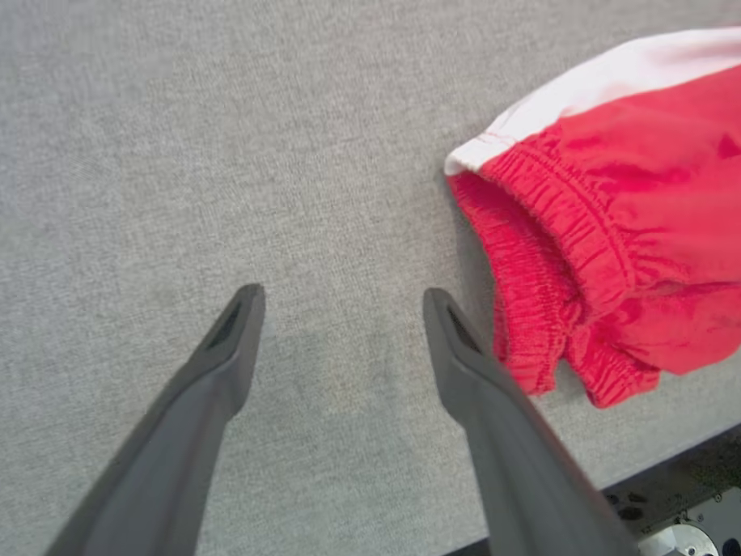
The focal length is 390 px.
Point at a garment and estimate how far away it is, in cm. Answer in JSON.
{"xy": [649, 183], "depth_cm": 13.0}
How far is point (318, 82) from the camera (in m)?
0.157
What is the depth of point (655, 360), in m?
0.144
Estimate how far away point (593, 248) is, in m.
0.120
